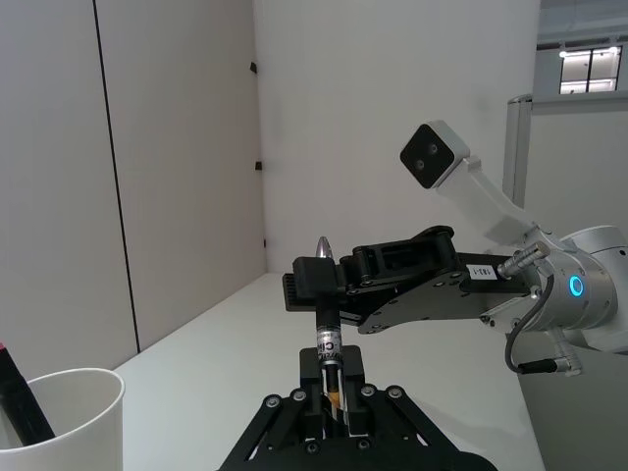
Can you tell how far the pen at x=326, y=339 is from the camera? Roughly is fine.

17 cm

I need to know which of the point at x=576, y=49 and the point at x=382, y=385 is farther from the camera.

The point at x=576, y=49

Please report the distance between the lens and the point at x=411, y=71. Roughly is fine.

72 cm

Along the viewing direction, how far away is the point at x=222, y=311? Roughly is fine.

70 cm

